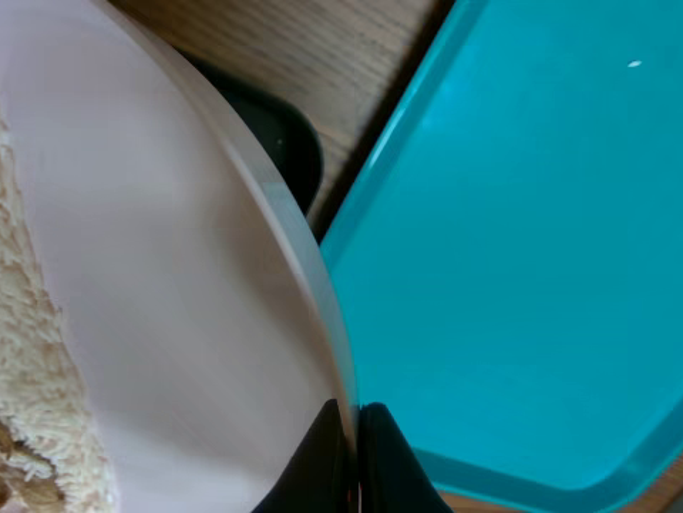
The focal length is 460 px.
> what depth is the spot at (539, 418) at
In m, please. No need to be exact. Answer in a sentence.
The depth is 0.30 metres.
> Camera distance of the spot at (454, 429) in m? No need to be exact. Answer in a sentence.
The camera is 0.29 metres from the spot at (454, 429).
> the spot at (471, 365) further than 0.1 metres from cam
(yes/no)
Yes.
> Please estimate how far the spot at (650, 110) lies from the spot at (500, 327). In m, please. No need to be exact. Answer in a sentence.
It comes to 0.13 metres.
